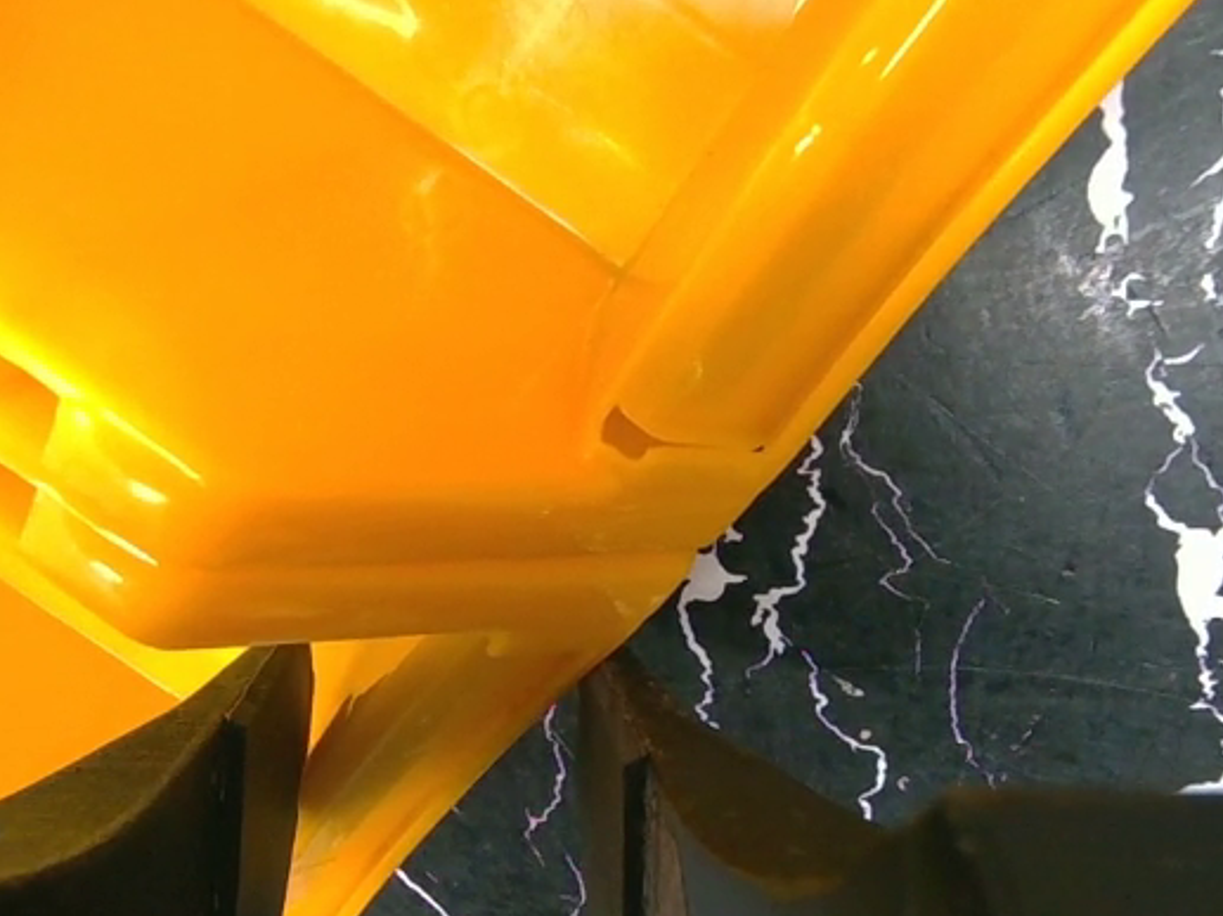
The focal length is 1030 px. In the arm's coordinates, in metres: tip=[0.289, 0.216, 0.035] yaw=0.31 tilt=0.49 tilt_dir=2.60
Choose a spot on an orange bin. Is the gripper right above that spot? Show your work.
Orange bin: at (334, 282)
Spot straight below the gripper: (439, 652)
Gap right in the picture ≈ 0.001 m
Gap up in the picture ≈ 0.062 m
Picture right, in the arm's axes = (cos(yaw), sin(yaw)) = (cos(0.31), sin(0.31)) = (0.952, 0.305)
Picture up, in the arm's axes = (-sin(yaw), cos(yaw)) = (-0.305, 0.952)
Move = gap right · picture right + gap up · picture up = 0.001 · (0.952, 0.305) + 0.062 · (-0.305, 0.952) = (-0.018, 0.059) m
Target = tip + move = (0.289, 0.216) + (-0.018, 0.059) = (0.271, 0.275) m
Length of the move = √((-0.018)² + 0.059²) = 0.062 m
Lined up (within 0.02 m)? 0.062 ≥ 0.02, so no
